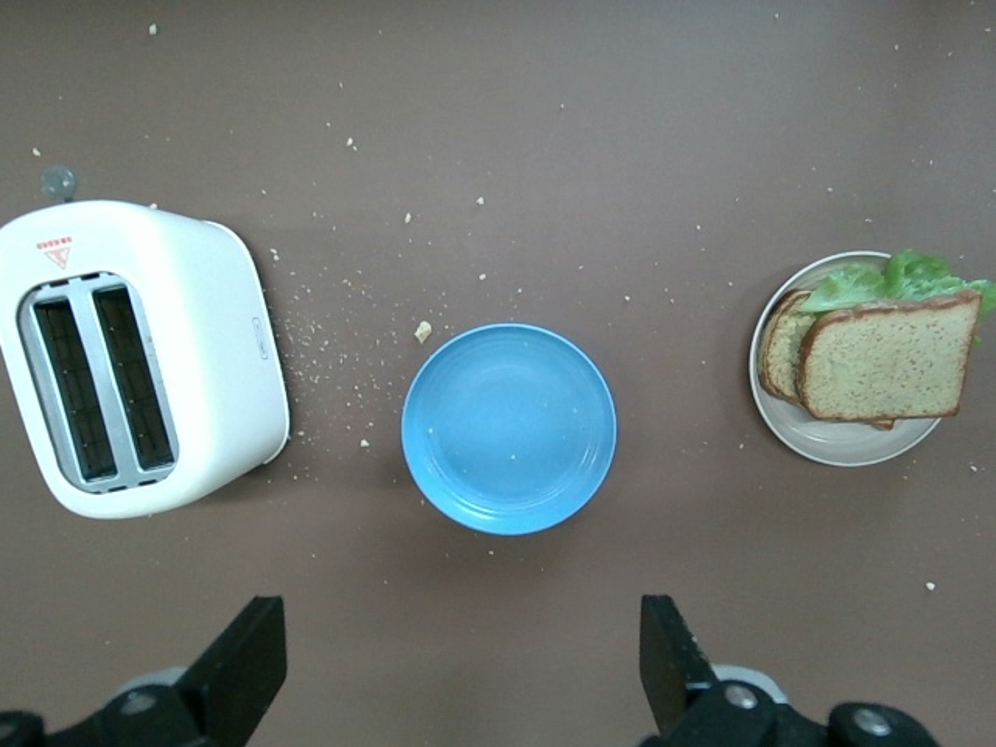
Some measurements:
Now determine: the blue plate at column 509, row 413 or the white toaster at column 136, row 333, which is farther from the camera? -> The blue plate.
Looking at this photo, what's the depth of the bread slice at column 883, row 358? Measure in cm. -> 52.1cm.
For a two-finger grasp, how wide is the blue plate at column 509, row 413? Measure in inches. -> 7.8in.
